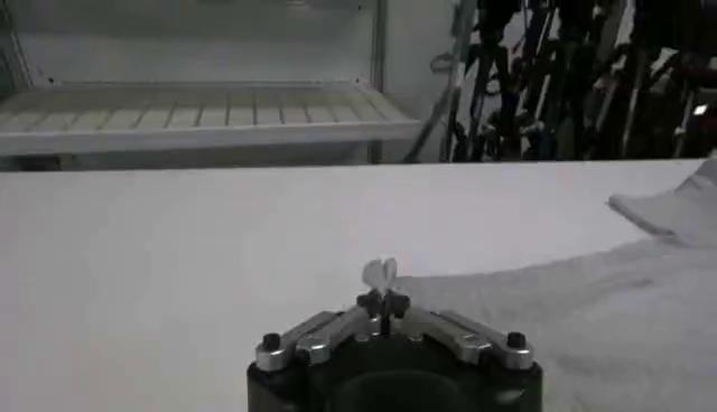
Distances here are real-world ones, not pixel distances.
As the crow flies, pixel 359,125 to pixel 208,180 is 452 millimetres.
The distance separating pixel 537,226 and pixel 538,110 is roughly 903 millimetres.
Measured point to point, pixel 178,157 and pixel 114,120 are 315 millimetres apart.
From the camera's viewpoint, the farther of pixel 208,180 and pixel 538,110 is pixel 538,110.
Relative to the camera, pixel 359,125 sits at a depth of 799 millimetres.
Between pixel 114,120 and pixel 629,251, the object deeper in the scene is pixel 114,120.
